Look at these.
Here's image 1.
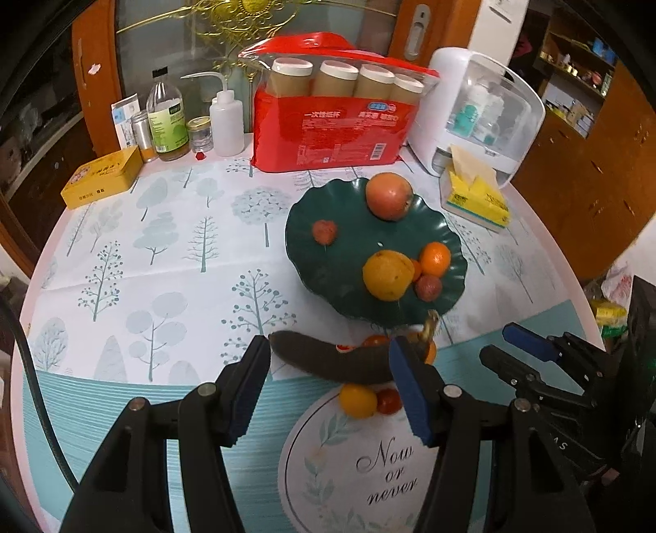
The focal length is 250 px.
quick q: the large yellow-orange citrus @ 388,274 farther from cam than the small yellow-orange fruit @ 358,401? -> Yes
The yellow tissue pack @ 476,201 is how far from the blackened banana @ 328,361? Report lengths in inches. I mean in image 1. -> 14.6 in
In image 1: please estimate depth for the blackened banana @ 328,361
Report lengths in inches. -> 8.2 in
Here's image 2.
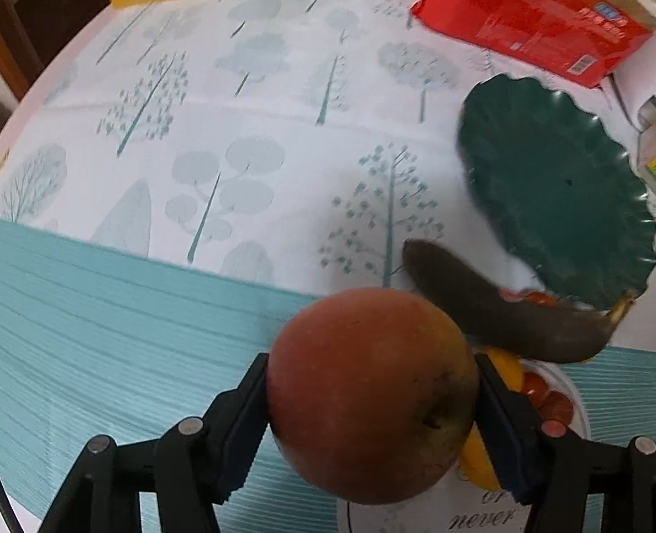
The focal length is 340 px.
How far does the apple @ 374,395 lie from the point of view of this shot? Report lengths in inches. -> 3.1 in
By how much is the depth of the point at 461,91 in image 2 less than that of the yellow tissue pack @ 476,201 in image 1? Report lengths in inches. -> 3.5 in
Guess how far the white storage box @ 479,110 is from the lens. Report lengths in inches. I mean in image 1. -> 15.1 in
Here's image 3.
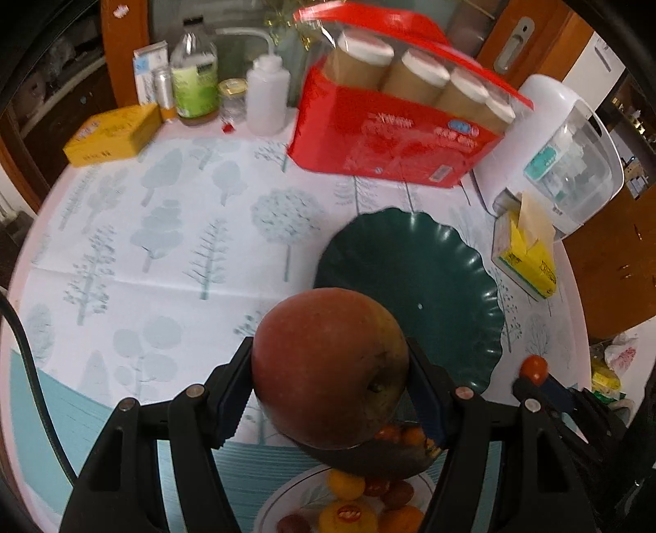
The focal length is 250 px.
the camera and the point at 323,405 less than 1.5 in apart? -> No
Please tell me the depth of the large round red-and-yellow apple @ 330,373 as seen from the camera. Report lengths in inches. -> 3.1 in
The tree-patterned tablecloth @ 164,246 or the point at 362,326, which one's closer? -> The point at 362,326
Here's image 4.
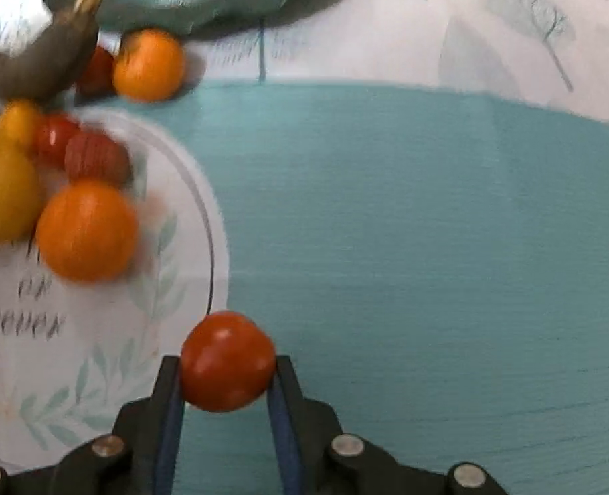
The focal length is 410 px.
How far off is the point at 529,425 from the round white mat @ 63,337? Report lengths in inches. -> 9.0 in
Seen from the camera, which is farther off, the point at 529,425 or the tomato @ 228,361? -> The point at 529,425
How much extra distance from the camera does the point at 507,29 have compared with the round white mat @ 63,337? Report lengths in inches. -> 3.0 in
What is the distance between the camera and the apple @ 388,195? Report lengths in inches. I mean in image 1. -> 12.5 in
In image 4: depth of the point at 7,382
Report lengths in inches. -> 6.1 in
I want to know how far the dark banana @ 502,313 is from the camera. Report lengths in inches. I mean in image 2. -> 6.9 in
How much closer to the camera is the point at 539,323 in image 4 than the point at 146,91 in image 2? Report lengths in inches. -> 3.1 in
